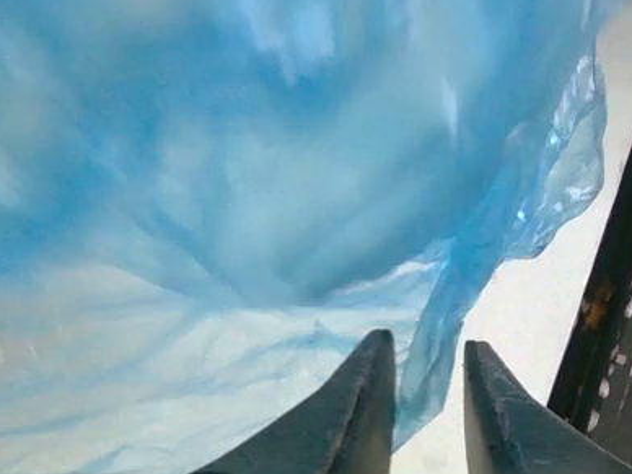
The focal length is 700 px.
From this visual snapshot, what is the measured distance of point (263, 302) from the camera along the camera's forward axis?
0.860 ft

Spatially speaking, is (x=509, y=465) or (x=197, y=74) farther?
(x=197, y=74)

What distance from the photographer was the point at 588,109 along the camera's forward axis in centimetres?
27.0

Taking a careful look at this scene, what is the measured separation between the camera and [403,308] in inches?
10.10

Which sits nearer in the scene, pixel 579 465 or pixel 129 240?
pixel 579 465

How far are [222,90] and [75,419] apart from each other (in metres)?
0.133

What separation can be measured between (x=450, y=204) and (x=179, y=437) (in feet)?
0.425

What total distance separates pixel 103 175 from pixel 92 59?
46mm

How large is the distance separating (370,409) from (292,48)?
203 millimetres

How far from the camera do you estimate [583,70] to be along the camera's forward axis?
0.274m

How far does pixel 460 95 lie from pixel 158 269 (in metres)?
0.133

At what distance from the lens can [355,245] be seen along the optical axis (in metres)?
0.265

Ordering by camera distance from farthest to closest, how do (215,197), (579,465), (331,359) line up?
(215,197), (331,359), (579,465)

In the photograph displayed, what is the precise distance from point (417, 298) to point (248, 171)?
81 millimetres

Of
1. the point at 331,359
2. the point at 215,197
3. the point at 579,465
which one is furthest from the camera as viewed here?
the point at 215,197

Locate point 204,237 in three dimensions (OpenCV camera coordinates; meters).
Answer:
(-0.040, 0.000, 0.271)

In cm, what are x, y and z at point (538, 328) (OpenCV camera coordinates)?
(8.6, 3.5, 26.1)

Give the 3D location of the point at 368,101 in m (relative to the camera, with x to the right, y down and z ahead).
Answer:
(0.022, -0.053, 0.277)

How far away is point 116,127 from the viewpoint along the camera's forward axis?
0.283 meters

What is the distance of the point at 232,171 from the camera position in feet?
0.907

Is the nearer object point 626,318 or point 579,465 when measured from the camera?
point 579,465

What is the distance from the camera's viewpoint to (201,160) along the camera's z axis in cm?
27.8

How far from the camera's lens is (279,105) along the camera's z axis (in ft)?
0.923
